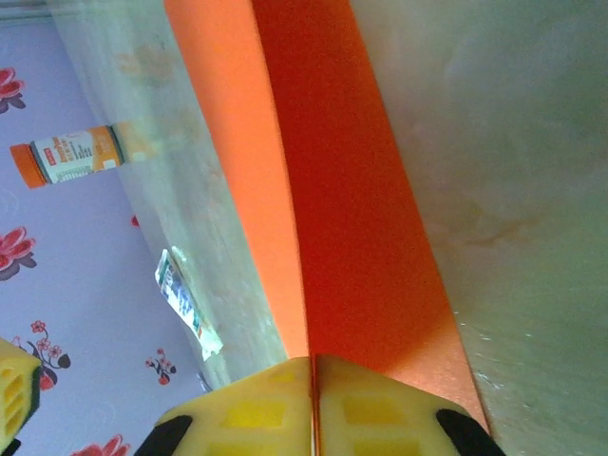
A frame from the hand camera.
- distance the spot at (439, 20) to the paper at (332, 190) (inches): 1.7
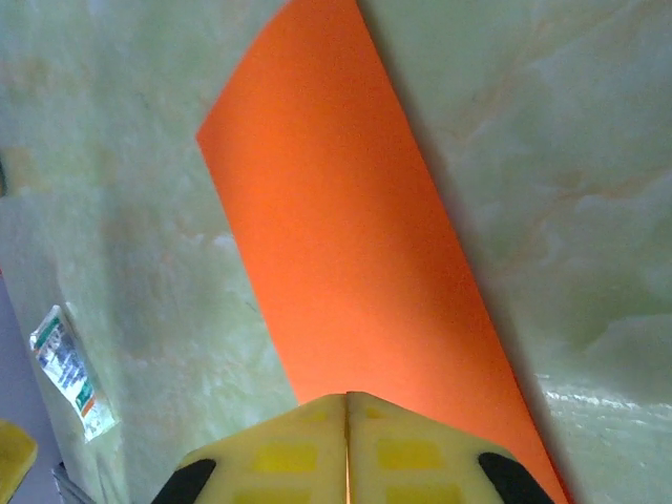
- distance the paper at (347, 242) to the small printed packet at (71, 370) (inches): 15.0
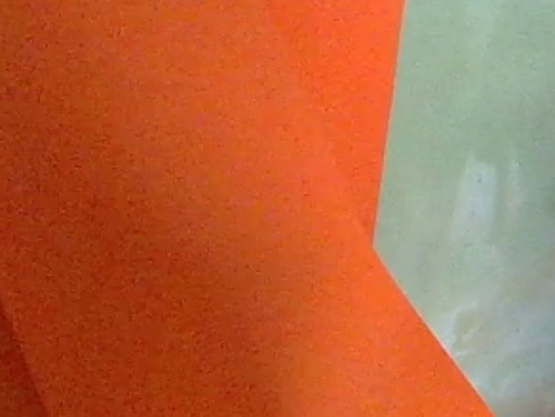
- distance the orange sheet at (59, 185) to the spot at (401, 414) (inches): 2.3
